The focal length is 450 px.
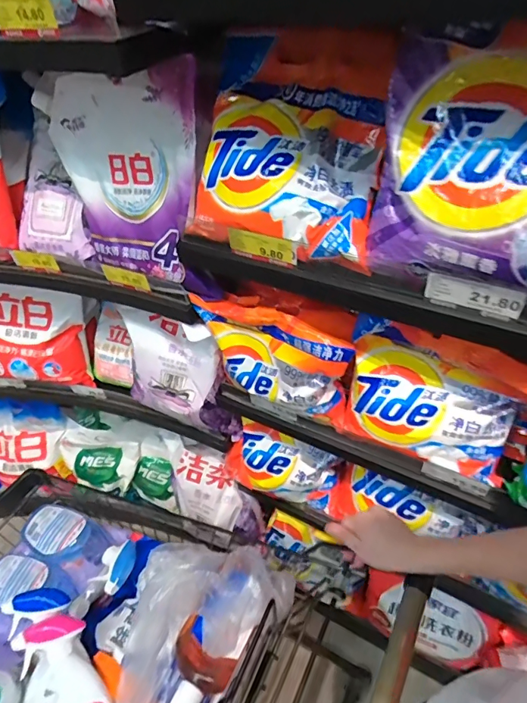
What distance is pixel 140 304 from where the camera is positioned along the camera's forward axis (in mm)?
752

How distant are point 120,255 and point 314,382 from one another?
366 millimetres

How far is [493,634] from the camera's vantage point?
94.0cm

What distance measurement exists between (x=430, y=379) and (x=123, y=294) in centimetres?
50.4

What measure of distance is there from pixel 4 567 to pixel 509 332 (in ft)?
2.994

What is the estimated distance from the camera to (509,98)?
0.370 meters

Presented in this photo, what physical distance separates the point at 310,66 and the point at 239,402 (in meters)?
0.529

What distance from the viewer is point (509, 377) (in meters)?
0.509

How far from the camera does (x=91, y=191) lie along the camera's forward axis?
2.258 ft

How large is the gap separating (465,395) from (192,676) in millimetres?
545

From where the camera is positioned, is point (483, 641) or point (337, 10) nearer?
point (337, 10)

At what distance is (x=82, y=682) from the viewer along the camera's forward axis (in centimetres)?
64.4

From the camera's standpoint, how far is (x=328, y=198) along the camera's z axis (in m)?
0.505

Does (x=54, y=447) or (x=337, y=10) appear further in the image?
(x=54, y=447)

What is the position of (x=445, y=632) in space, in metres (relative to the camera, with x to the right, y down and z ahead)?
(0.396, 0.610, 0.969)

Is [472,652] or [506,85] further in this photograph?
[472,652]

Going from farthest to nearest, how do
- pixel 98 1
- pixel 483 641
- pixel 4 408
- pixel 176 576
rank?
1. pixel 4 408
2. pixel 483 641
3. pixel 176 576
4. pixel 98 1

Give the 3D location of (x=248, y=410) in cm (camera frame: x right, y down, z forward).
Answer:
(-2.7, 10.7, 81.2)

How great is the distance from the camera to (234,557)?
0.684 m

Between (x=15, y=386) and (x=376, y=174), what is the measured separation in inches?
40.97

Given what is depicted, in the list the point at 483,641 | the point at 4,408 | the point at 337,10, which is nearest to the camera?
the point at 337,10

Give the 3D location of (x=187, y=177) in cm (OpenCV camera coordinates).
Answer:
(-10.0, -22.9, 58.8)

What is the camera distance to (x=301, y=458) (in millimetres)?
888
